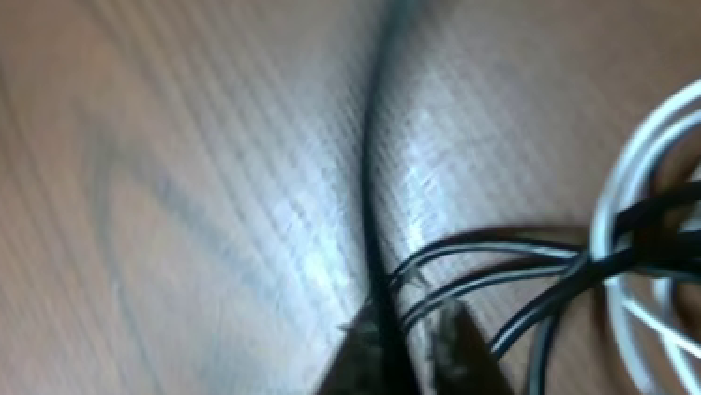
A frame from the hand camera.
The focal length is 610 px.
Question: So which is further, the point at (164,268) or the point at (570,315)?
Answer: the point at (164,268)

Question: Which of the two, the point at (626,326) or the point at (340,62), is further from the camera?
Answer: the point at (340,62)

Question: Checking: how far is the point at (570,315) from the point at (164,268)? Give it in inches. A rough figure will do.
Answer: around 6 inches

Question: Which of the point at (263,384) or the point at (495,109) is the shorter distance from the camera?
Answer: the point at (495,109)

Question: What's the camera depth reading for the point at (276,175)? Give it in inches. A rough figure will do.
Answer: around 8 inches

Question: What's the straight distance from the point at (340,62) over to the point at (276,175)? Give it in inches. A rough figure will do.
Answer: around 2 inches

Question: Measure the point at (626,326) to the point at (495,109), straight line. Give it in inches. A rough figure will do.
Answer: around 3 inches

